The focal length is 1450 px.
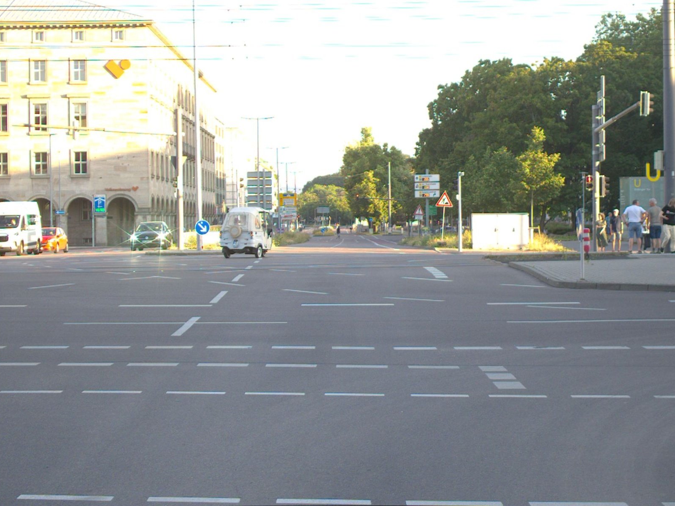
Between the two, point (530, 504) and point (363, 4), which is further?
point (363, 4)

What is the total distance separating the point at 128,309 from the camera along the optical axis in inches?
879

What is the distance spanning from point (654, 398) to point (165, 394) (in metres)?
4.18

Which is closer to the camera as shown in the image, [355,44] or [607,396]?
[607,396]

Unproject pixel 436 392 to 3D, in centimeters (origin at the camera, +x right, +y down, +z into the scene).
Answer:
(87, 122, 1264)

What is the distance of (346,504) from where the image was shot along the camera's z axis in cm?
789

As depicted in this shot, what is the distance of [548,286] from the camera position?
26783 mm

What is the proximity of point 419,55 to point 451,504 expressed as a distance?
3196cm

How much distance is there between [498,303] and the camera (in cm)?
2310

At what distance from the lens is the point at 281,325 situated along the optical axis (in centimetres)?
1923

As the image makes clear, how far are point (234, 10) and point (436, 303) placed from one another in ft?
49.7

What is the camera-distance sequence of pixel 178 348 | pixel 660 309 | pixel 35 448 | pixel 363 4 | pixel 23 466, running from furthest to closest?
pixel 363 4 > pixel 660 309 > pixel 178 348 > pixel 35 448 > pixel 23 466

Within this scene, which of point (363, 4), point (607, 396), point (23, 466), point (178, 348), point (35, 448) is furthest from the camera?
point (363, 4)

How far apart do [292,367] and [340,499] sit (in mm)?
6465

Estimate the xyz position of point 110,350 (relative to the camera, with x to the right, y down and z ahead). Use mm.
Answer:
(-2548, 1084, 16264)

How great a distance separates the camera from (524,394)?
1252cm

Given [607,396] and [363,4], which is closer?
[607,396]

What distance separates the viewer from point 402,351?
53.1 feet

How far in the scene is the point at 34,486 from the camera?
8.32m

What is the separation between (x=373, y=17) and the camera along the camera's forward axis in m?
39.1

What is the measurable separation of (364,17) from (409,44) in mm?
3466

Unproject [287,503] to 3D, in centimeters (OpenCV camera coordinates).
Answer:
(-28, 137, 800)

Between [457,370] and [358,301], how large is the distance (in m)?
9.29
